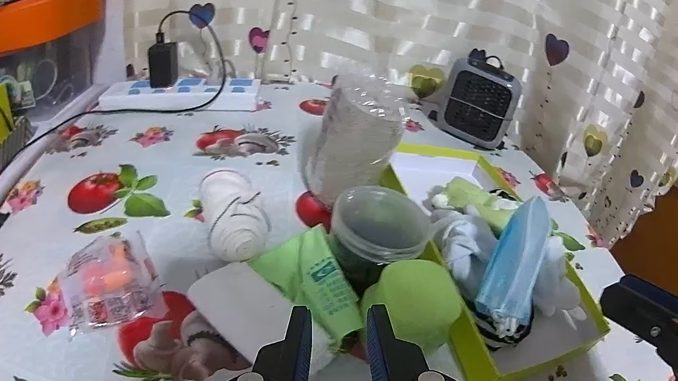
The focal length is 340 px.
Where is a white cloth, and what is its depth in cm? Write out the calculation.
Pixel: (234, 215)
Edges: (204, 220), (263, 208)
Apparent size = √((263 - 204)² + (220 - 208)²) = 60 px
Actual size ≈ 4.5 cm
Depth = focal length × actual size / apparent size = 340 × 4.5 / 60 = 25.5 cm
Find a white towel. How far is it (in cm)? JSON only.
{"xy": [247, 310], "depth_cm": 20.5}
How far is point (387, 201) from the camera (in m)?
0.245
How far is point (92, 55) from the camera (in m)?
0.463
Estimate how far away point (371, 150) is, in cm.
27.2
